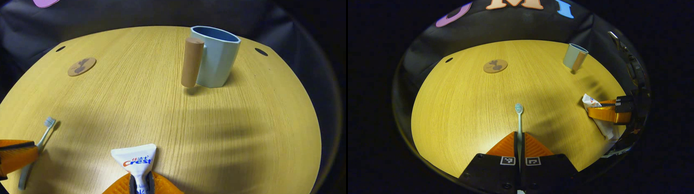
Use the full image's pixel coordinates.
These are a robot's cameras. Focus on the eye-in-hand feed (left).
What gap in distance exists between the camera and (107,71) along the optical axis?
0.822 ft

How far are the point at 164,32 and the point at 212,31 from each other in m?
0.262

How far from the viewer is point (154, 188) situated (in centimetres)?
8.5

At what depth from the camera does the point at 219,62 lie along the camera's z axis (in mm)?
183

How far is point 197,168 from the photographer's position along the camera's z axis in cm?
13.1

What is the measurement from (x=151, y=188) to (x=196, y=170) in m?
0.063

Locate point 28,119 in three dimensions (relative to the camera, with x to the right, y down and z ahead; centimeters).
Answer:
(-30.2, 3.5, 15.1)

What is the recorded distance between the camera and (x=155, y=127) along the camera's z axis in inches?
6.49

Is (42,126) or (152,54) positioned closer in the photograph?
(42,126)

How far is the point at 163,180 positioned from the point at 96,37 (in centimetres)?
59.2

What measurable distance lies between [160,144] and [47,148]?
0.182 metres

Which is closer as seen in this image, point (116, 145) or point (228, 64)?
point (116, 145)

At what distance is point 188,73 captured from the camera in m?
0.174

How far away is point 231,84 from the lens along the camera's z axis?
0.779 feet

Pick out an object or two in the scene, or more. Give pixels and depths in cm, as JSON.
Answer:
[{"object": "toothbrush", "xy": [43, 135], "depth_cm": 12.8}, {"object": "white toothpaste tube", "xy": [136, 158], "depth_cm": 11.9}, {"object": "coaster", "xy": [81, 67], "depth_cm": 26.4}, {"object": "light blue cup", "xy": [218, 57], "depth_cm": 17.6}]

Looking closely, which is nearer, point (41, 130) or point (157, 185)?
point (157, 185)

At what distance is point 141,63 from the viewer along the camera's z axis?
26.8 centimetres

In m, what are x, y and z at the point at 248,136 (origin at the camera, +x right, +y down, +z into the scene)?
(0.114, 0.057, 0.164)
